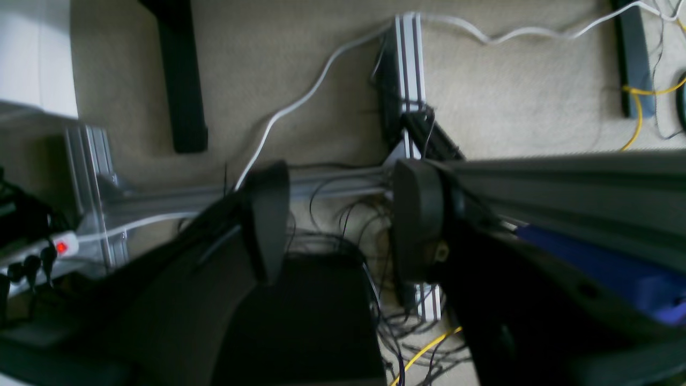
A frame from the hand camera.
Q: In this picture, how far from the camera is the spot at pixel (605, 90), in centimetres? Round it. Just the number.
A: 66
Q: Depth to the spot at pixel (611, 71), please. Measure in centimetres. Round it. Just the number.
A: 66
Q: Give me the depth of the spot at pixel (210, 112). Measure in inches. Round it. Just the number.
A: 25
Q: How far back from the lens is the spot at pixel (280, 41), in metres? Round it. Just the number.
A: 0.61
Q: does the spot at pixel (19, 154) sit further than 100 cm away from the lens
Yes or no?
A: No.
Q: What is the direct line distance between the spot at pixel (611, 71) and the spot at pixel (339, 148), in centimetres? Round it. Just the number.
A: 65
